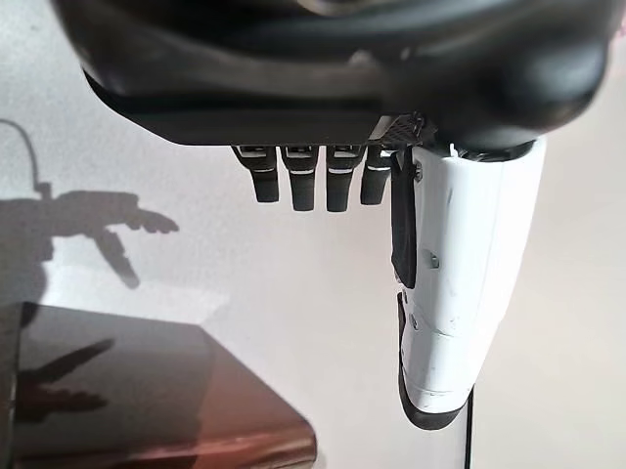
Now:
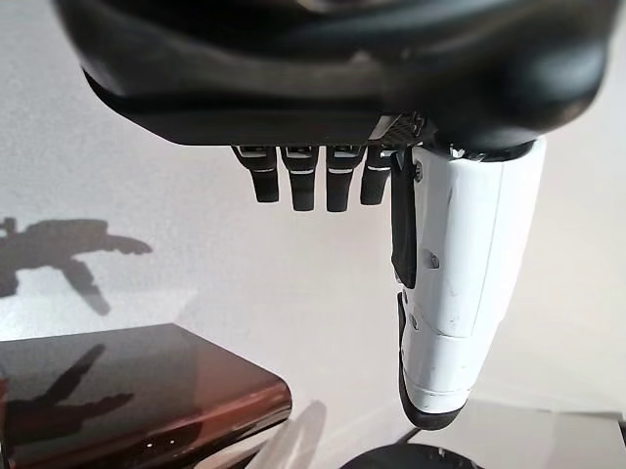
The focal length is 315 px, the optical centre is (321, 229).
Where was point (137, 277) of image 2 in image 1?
[177, 270]
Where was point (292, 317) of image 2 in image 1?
[315, 349]
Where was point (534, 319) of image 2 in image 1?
[577, 419]
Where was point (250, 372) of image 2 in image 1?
[273, 404]
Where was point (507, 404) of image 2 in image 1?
out of view
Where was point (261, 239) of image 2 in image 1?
[302, 260]
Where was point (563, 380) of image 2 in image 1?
out of view
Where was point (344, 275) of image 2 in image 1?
[376, 317]
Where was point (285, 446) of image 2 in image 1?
out of view
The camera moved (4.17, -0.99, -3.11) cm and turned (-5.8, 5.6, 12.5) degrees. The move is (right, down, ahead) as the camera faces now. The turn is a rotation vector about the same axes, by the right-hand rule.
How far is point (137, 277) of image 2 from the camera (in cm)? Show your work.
In image 1: (177, 270)
Lens distortion: small
With the camera's turn undone = (177, 270) rotated by (5.8, -5.6, -12.5) degrees = (150, 274)
Disparity in x = 150 - 137 = 13 px
Pixels from centre = 150 - 321 = -171 px
Depth = (focal length * move right - pixels from centre * move ahead) / disparity = (315 * 4.17 - (-171) * (-3.11)) / 13 = (1313.55 - 531.81) / 13 = 781.74 / 13 = 60.1 cm
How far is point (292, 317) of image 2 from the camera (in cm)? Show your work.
In image 1: (315, 349)
Lens distortion: small
With the camera's turn undone = (315, 349) rotated by (5.8, -5.6, -12.5) degrees = (307, 316)
Disparity in x = 307 - 292 = 15 px
Pixels from centre = 307 - 321 = -14 px
Depth = (focal length * move right - pixels from centre * move ahead) / disparity = (315 * 4.17 - (-14) * (-3.11)) / 15 = (1313.55 - 43.54) / 15 = 1270.01 / 15 = 84.7 cm
